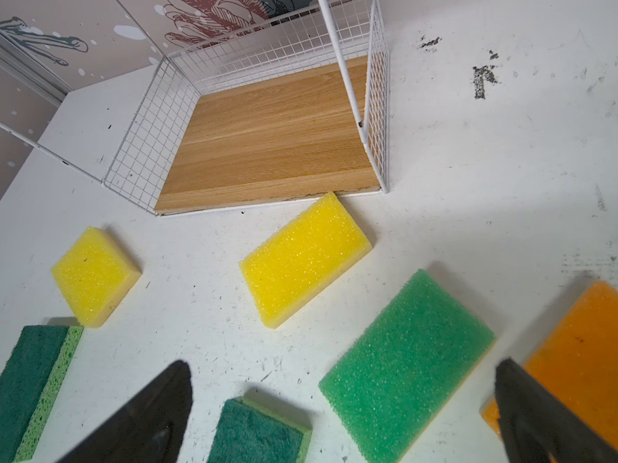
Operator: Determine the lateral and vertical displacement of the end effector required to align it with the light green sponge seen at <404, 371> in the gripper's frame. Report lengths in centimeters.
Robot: Go 4.5 centimeters to the right and 11.1 centimeters down.
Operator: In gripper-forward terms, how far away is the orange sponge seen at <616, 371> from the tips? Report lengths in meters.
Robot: 0.059 meters forward.
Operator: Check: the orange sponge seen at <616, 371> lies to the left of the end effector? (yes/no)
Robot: no
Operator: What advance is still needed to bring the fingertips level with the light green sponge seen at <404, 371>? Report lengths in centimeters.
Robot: Around 8.0 centimeters forward.
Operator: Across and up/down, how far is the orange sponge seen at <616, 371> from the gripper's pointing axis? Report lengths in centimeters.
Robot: The sideways and vertical offset from the gripper's axis to the orange sponge seen at <616, 371> is 16.7 centimeters to the right and 8.3 centimeters down.
